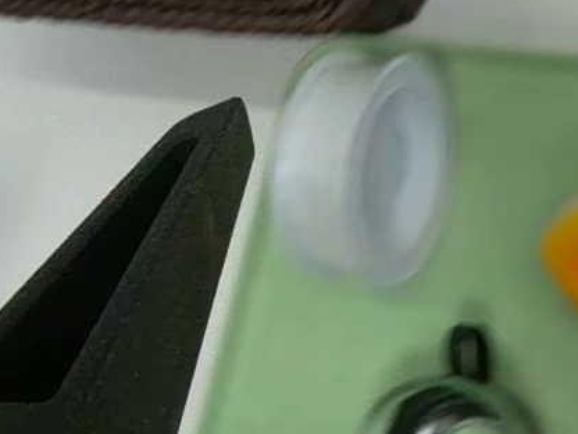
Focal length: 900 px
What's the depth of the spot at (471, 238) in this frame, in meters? 0.439 m.
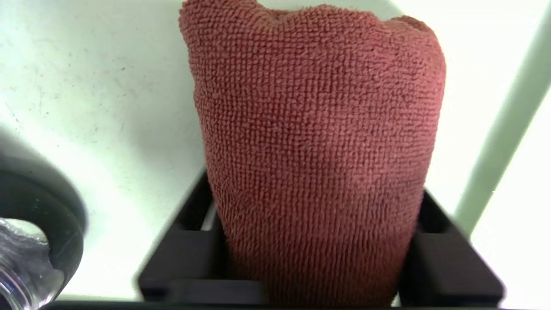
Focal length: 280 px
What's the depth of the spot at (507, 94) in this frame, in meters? 0.120 m.
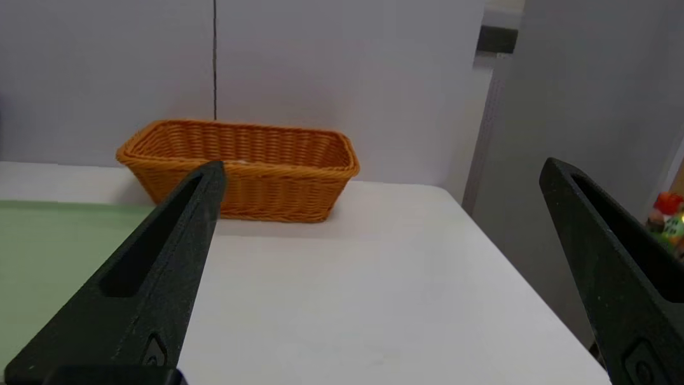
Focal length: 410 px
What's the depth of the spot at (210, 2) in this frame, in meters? 0.579 m.
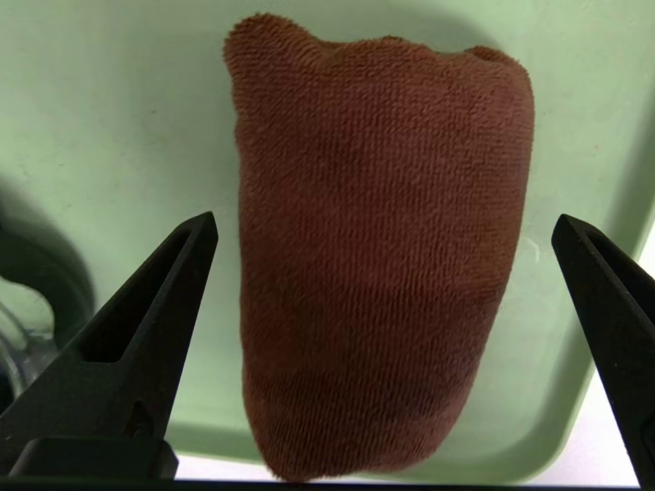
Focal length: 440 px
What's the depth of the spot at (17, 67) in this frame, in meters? 0.154 m.
